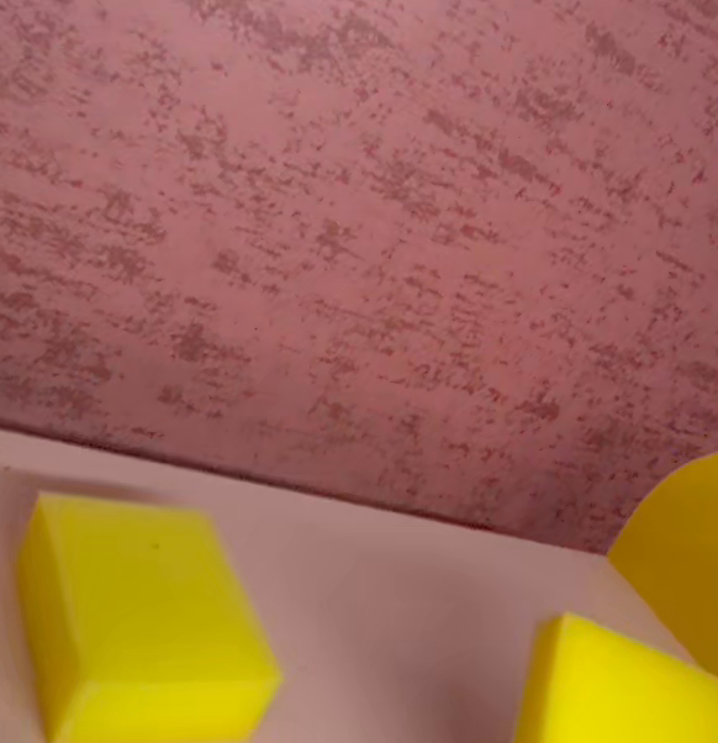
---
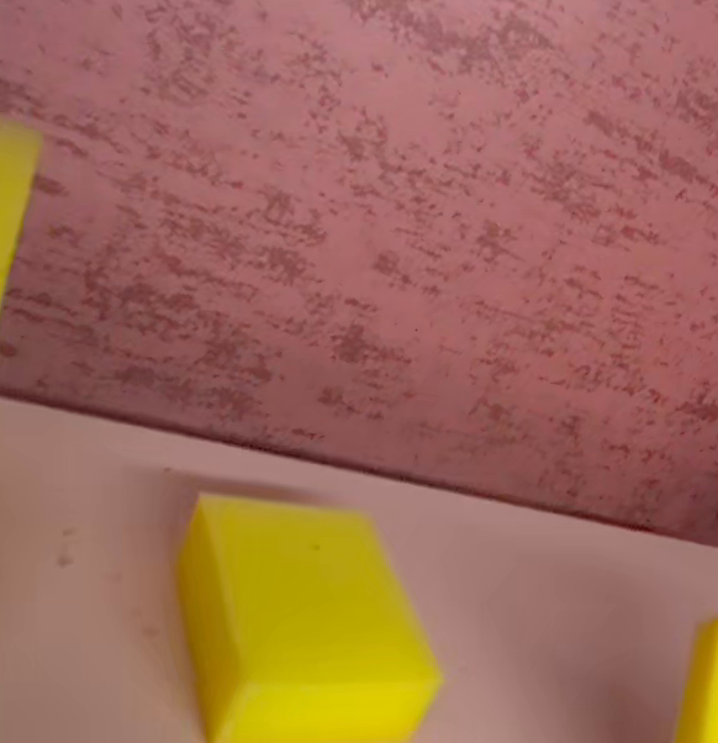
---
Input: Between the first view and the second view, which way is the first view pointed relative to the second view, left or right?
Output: right
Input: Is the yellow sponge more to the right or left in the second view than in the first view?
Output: right
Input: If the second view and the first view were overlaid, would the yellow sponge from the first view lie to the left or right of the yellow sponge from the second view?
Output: left
